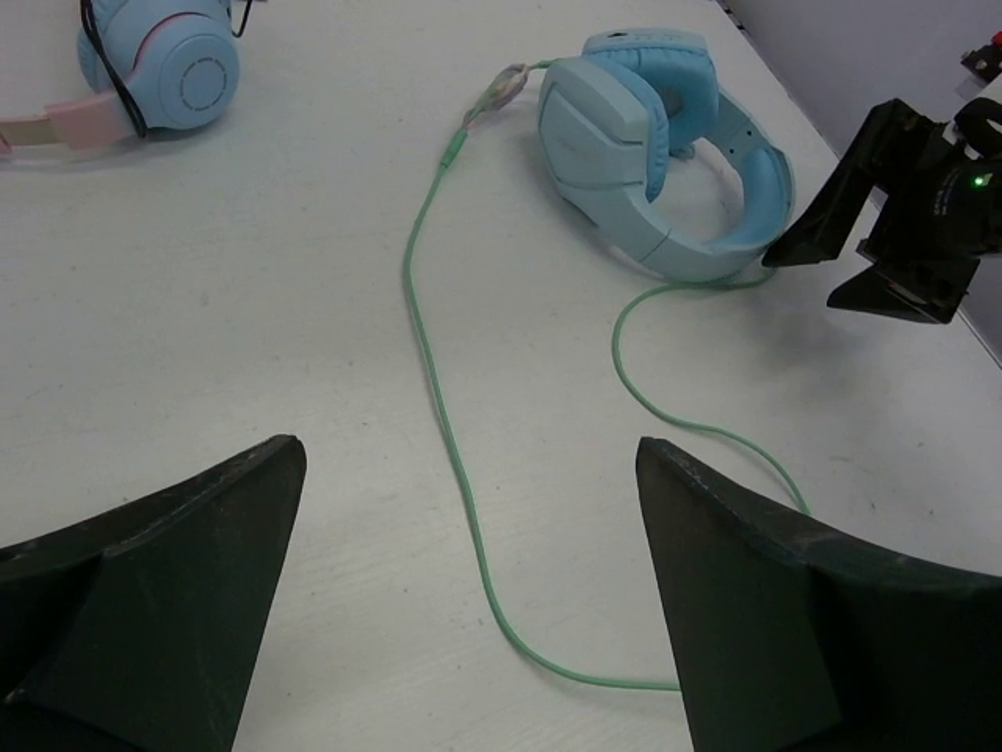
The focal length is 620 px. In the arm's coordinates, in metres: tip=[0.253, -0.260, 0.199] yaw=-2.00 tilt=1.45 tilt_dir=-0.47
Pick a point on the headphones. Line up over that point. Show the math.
Headphones: pixel (623, 105)
Where the gripper would land: (360, 605)
Offset right in the image ≈ 0.118 m
Offset up in the image ≈ 0.297 m
Image right, in the arm's axes = (cos(yaw), sin(yaw)) = (cos(-2.00), sin(-2.00)) = (-0.416, -0.909)
Image up, in the arm's axes = (-sin(yaw), cos(yaw)) = (0.909, -0.416)
Move = offset right · image right + offset up · image up = 0.118 · (-0.416, -0.909) + 0.297 · (0.909, -0.416) = (0.221, -0.231) m
New position = tip + move = (0.253, -0.260) + (0.221, -0.231) = (0.474, -0.491) m
Distance to move = √(0.221² + (-0.231)²) = 0.320 m
Lined up before moving (within 0.02 m)? 0.320 ≥ 0.02, so no
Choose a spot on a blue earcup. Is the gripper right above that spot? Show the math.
Blue earcup: pixel (173, 50)
Where the gripper would land: (360, 605)
Offset right in the image ≈ -0.149 m
Offset up in the image ≈ 0.272 m
Image right, in the arm's axes = (cos(yaw), sin(yaw)) = (cos(-2.00), sin(-2.00)) = (-0.416, -0.909)
Image up, in the arm's axes = (-sin(yaw), cos(yaw)) = (0.909, -0.416)
Move = offset right · image right + offset up · image up = -0.149 · (-0.416, -0.909) + 0.272 · (0.909, -0.416) = (0.309, 0.022) m
New position = tip + move = (0.253, -0.260) + (0.309, 0.022) = (0.562, -0.238) m
Distance to move = √(0.309² + 0.022²) = 0.310 m
Lined up (within 0.02 m)? 0.310 ≥ 0.02, so no
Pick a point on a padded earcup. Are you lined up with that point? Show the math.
Padded earcup: pixel (659, 141)
Where the gripper would land: (360, 605)
Offset right in the image ≈ 0.147 m
Offset up in the image ≈ 0.282 m
Image right, in the arm's axes = (cos(yaw), sin(yaw)) = (cos(-2.00), sin(-2.00)) = (-0.416, -0.909)
Image up, in the arm's axes = (-sin(yaw), cos(yaw)) = (0.909, -0.416)
Move = offset right · image right + offset up · image up = 0.147 · (-0.416, -0.909) + 0.282 · (0.909, -0.416) = (0.195, -0.251) m
New position = tip + move = (0.253, -0.260) + (0.195, -0.251) = (0.448, -0.511) m
Distance to move = √(0.195² + (-0.251)²) = 0.318 m
Lined up (within 0.02 m)? 0.318 ≥ 0.02, so no
